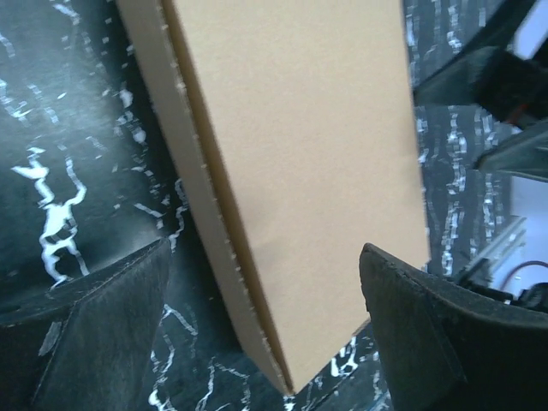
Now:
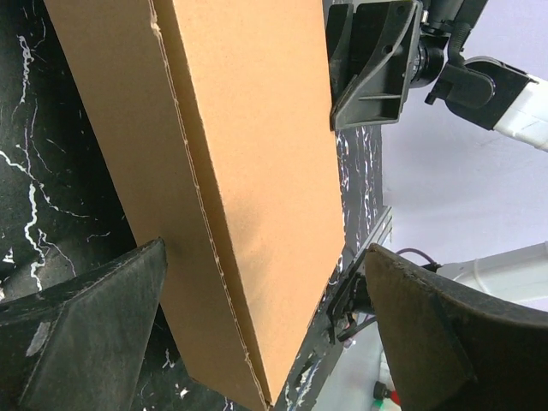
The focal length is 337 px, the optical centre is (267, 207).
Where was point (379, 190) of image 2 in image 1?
[508, 196]
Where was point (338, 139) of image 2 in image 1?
[452, 136]
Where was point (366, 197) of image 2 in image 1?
[488, 201]
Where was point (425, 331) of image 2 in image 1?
on the gripper
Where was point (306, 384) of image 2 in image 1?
hidden
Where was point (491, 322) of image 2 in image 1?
on the gripper
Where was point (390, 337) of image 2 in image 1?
on the gripper
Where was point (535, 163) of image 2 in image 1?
out of view
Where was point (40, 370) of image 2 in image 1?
on the gripper
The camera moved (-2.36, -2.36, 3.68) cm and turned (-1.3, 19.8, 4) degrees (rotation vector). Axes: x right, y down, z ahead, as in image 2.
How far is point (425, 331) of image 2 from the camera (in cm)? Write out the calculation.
In image 1: it moves with the camera, so can't triangulate
Estimated depth: about 9.0 cm
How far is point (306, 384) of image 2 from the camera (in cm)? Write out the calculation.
In image 1: hidden, so can't triangulate
Estimated depth: about 43.3 cm
